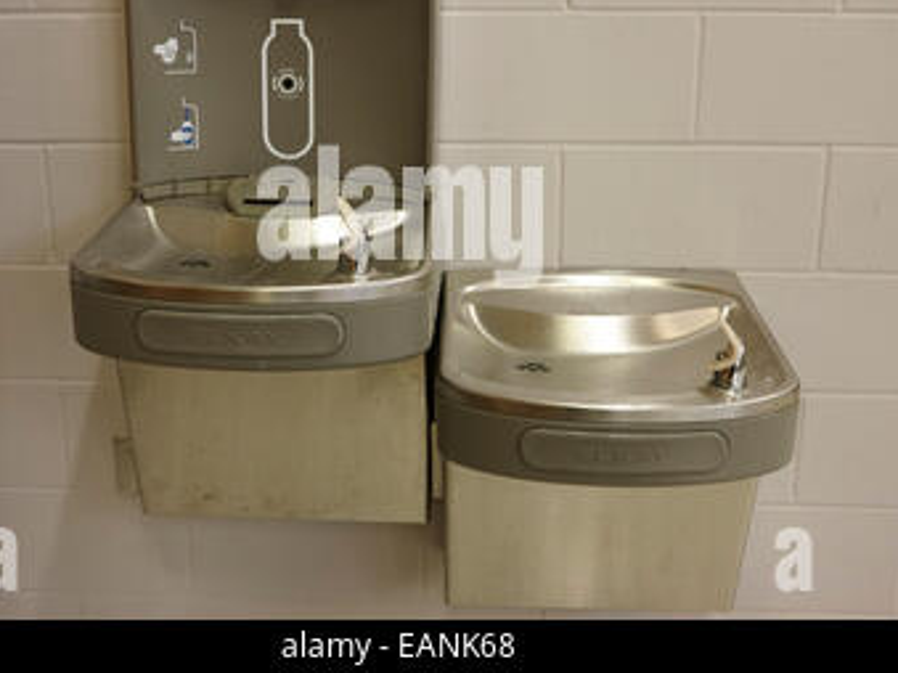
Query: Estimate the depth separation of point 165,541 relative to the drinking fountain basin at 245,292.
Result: 0.57 metres.
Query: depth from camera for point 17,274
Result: 2.50 metres.
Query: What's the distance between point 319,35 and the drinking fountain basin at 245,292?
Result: 0.45 metres.
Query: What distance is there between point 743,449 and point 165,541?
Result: 1.01 metres.
